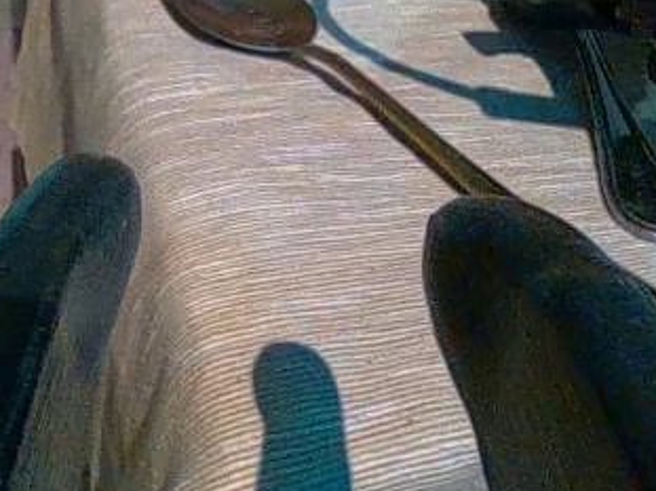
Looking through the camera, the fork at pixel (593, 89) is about 10.3 inches away.
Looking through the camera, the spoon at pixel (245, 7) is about 10.4 inches away.
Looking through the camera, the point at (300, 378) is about 6.8 inches away.
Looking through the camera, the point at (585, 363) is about 2.9 inches away.
